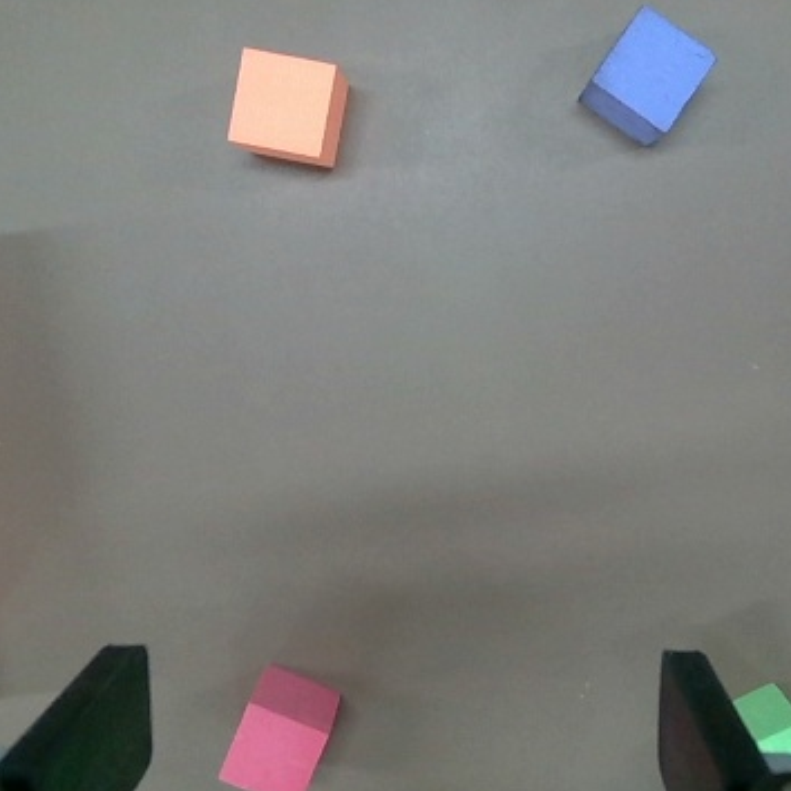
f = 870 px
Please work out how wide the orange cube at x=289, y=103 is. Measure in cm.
6.7 cm.
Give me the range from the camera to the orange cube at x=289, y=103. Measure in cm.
54.5 cm.
